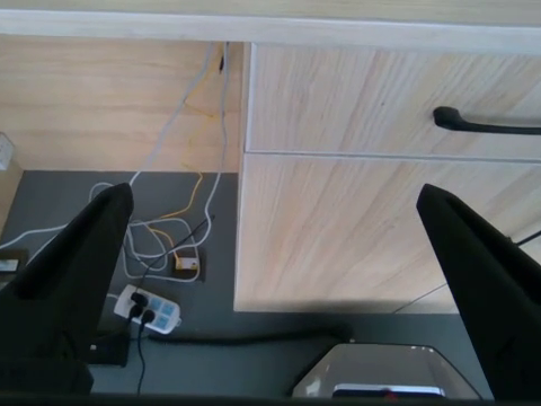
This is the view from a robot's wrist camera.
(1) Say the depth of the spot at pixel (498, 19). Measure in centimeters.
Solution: Its depth is about 25.9 centimeters.
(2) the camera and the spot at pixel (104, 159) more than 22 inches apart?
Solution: Yes
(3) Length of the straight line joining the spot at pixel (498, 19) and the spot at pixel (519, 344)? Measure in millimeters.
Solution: Best guess: 251 millimeters.
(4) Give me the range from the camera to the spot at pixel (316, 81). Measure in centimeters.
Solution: Somewhere near 29.4 centimeters.
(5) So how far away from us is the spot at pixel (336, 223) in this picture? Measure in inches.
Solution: Close to 20.5 inches.
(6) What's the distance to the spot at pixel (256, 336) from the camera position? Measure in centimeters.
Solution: It's roughly 99.8 centimeters from the lens.
